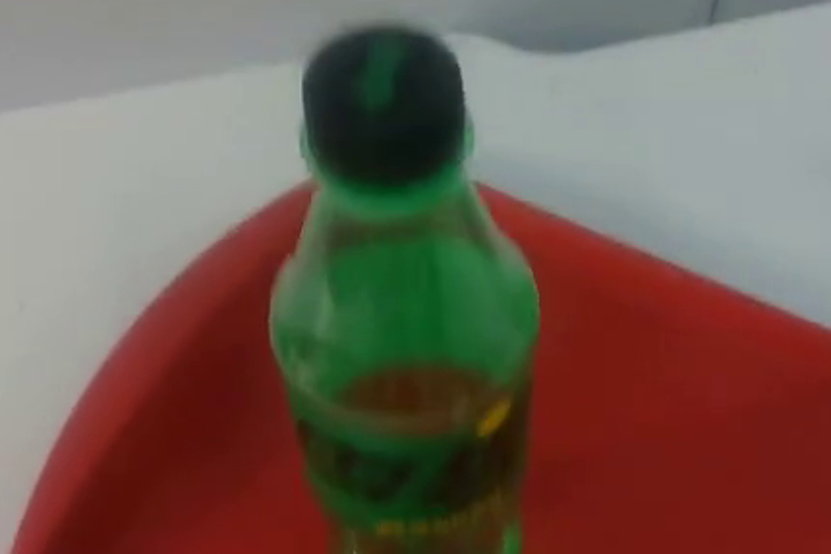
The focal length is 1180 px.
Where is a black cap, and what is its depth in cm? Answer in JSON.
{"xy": [381, 87], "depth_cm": 20.6}
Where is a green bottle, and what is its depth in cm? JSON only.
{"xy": [402, 298], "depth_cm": 24.7}
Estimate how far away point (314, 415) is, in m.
0.275
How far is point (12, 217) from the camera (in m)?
0.500
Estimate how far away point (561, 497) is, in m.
0.426
